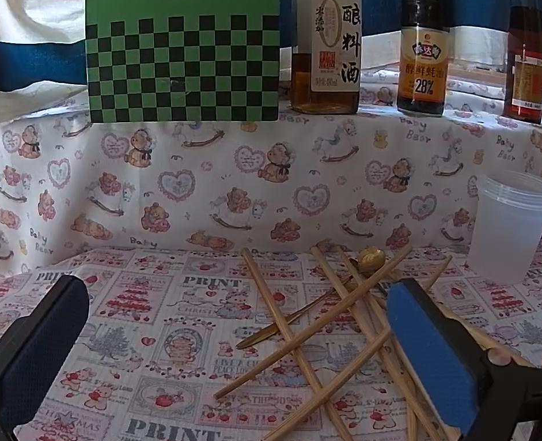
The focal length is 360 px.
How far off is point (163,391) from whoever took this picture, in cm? 20.4 cm
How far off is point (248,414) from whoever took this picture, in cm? 19.5 cm
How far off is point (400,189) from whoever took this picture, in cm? 36.5 cm
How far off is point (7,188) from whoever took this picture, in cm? 32.8 cm
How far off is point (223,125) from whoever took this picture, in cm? 32.1 cm
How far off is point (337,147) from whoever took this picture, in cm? 33.7 cm
